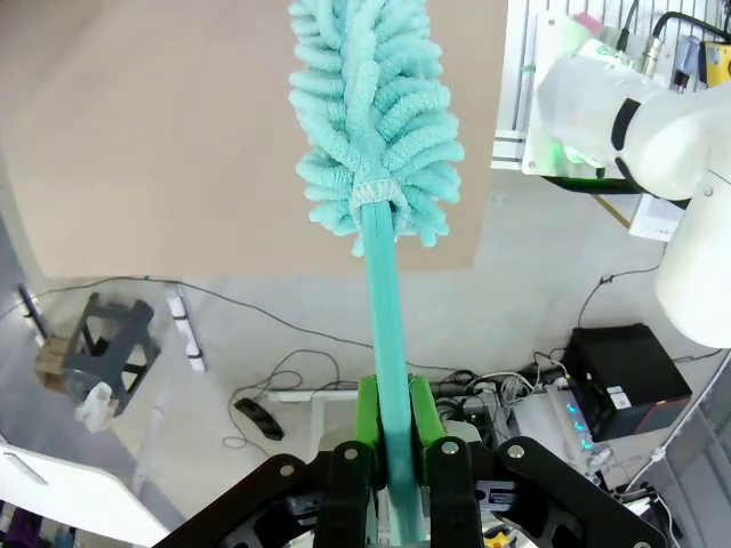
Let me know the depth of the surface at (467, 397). 1902 millimetres
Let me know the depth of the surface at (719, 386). 2205 millimetres
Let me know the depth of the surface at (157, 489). 2656 millimetres
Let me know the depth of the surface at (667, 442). 2563 millimetres
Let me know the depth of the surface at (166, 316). 1635 millimetres
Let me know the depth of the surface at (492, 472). 97 millimetres
